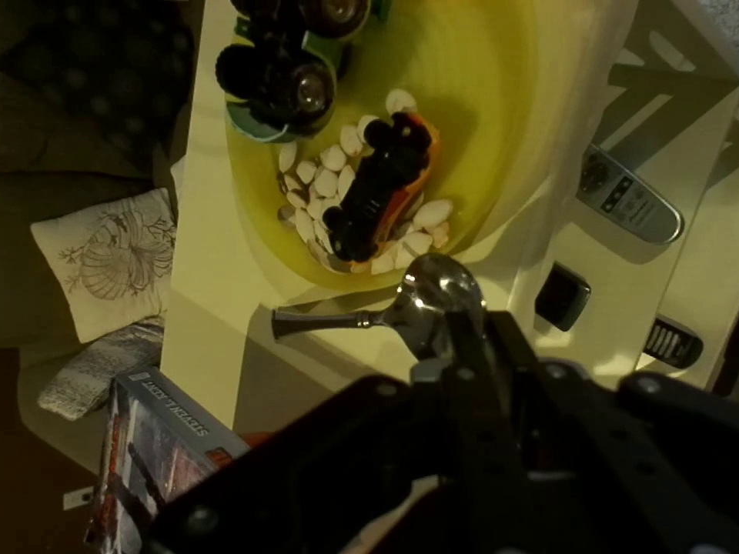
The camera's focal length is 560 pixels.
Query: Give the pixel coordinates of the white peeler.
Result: The camera can't see the white peeler from here.
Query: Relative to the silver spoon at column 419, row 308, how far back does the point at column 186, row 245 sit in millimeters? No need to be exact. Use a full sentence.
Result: The additional distance from the camera to the point at column 186, row 245, beyond the silver spoon at column 419, row 308, is 206 millimeters.
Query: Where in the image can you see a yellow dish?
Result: column 481, row 46
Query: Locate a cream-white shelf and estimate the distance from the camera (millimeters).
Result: column 205, row 330, 387 millimeters
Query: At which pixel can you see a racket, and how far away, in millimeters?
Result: This image doesn't seem to have a racket in it.
